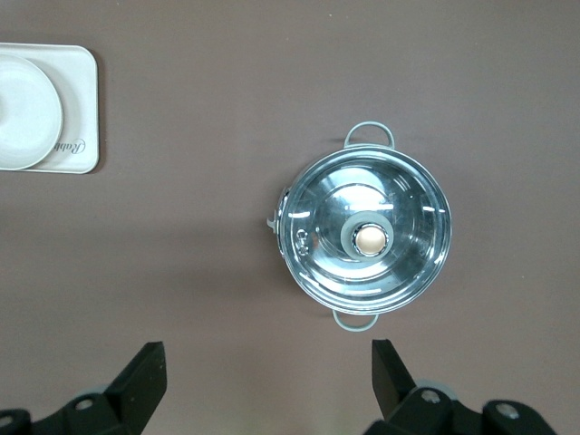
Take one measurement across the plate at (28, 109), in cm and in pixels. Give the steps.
Physical size ≈ 18.3 cm
Edges: (31, 62), (31, 166)
Size in the image = 166 − 62 = 104 px
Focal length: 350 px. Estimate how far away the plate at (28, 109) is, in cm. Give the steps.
Depth = focal length × physical size ÷ size in the image = 350 × 18.3 ÷ 104 = 61.6 cm
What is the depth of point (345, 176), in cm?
58.2
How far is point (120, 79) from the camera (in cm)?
61.5
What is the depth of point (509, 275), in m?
0.622
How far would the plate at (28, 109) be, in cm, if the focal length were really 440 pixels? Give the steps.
Depth = focal length × physical size ÷ size in the image = 440 × 18.3 ÷ 104 = 77.4 cm
